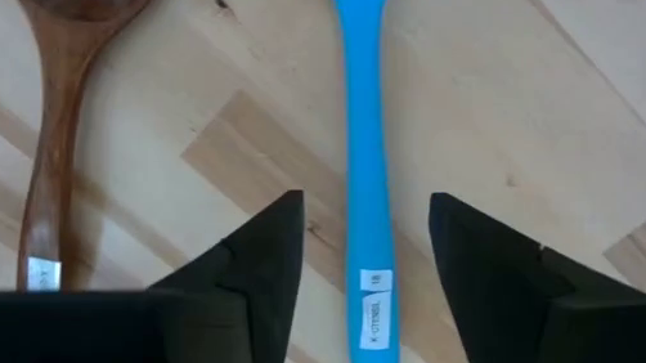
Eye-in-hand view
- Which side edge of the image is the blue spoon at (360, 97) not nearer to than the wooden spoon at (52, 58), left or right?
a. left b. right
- a
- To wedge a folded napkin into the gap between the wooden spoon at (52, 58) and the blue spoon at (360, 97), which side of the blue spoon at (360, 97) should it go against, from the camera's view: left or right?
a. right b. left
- b
